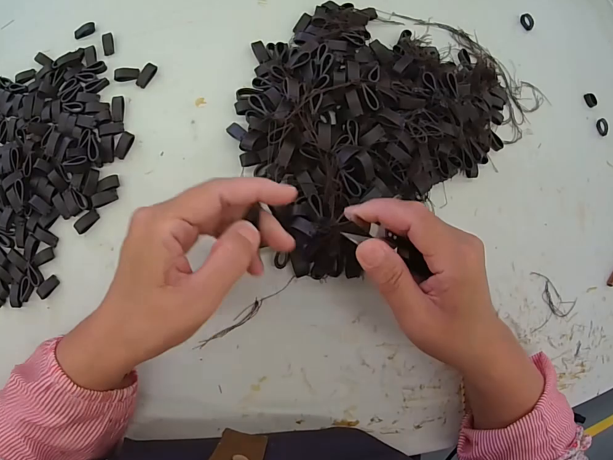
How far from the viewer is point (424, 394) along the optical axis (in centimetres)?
29.7

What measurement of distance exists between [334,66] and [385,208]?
0.14 m

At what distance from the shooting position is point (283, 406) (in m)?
0.28

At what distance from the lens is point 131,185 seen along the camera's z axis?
279 millimetres

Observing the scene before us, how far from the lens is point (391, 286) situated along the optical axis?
219 mm

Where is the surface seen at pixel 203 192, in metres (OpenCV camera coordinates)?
(-0.053, -0.019, 0.188)

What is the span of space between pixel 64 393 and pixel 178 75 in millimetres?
265

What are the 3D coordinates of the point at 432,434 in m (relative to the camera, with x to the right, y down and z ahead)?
(0.119, 0.187, 0.294)

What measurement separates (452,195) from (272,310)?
0.599ft

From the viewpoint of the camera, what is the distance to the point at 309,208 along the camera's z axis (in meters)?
0.27

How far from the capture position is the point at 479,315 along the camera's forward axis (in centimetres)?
21.1

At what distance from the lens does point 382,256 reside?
0.722 ft

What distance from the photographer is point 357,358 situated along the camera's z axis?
292 millimetres

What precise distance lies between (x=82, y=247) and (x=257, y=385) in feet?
0.59

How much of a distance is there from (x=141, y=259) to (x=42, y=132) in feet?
0.65

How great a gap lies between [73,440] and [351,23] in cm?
40.0

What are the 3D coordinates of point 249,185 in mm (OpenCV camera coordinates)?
(-30, -24, 200)

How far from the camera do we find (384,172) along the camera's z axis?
0.29 meters
